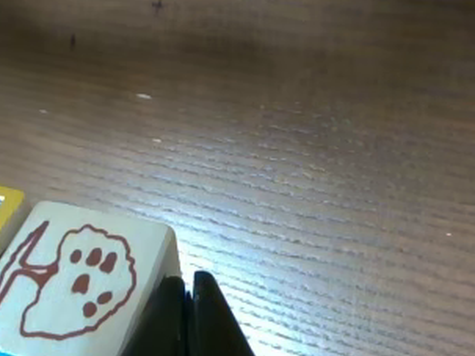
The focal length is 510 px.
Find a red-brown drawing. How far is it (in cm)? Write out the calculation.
Position in the image: (88, 279)
Endpoints: (33, 336), (99, 230)
Size in pixels = sqrt((99 - 33)**2 + (336 - 230)**2) = 125 px
True size ~ 2.2 cm
Distance from the camera = focal length * true size / size in pixels = 510 * 2.2 / 125 = 9.0 cm
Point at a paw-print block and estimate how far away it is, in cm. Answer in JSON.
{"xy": [49, 320], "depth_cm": 8.6}
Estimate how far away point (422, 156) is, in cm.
16.9
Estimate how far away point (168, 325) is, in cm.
7.2
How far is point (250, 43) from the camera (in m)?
0.184
